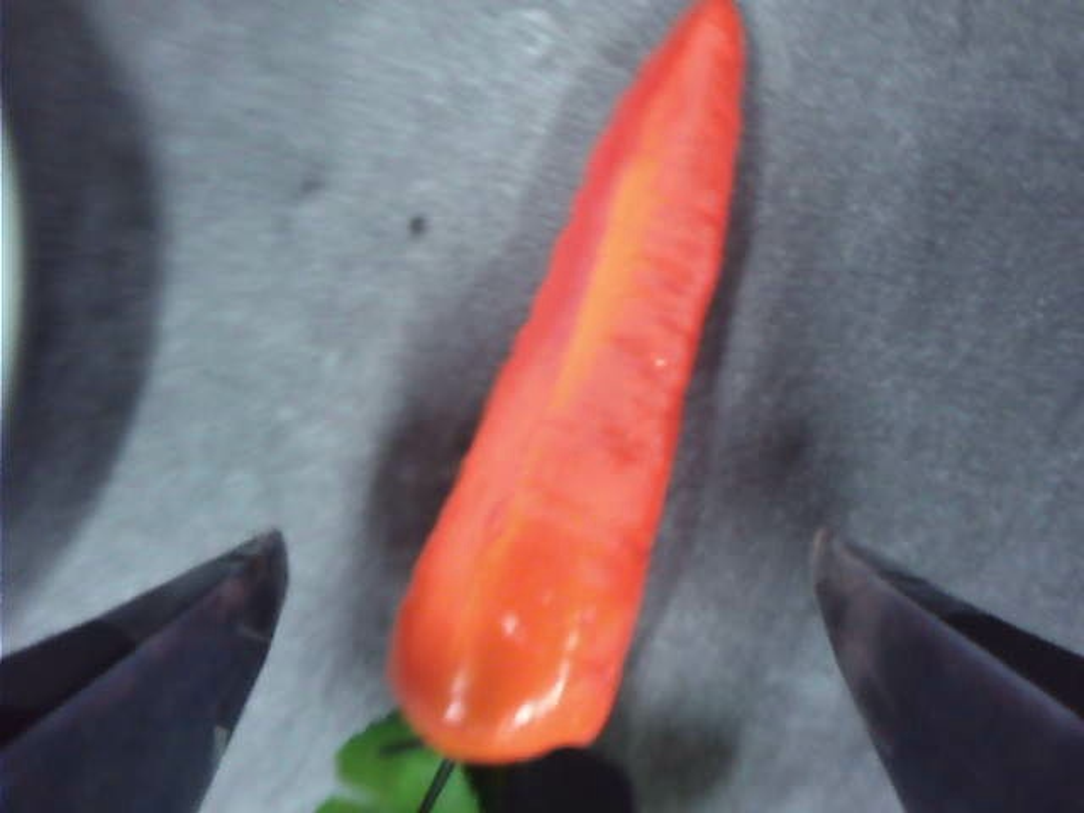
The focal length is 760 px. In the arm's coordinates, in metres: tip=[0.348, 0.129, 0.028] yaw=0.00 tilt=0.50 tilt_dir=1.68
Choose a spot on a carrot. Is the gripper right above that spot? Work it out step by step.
Carrot: at (520, 605)
Where the gripper would land: (554, 551)
Gap right in the image ≈ -0.004 m
Gap up in the image ≈ -0.007 m
Image right, in the arm's axes = (cos(yaw), sin(yaw)) = (cos(0.00), sin(0.00)) = (1.000, 0.000)
Image up, in the arm's axes = (-sin(yaw), cos(yaw)) = (0.000, 1.000)
Move = gap right · image right + gap up · image up = -0.004 · (1.000, 0.000) + (-0.007) · (0.000, 1.000) = (-0.004, -0.007) m
New position = tip + move = (0.348, 0.129) + (-0.004, -0.007) = (0.344, 0.122) m
Distance to move = √((-0.004)² + (-0.007)²) = 0.008 m
Lined up (within 0.02 m)? 0.008 < 0.02, so yes
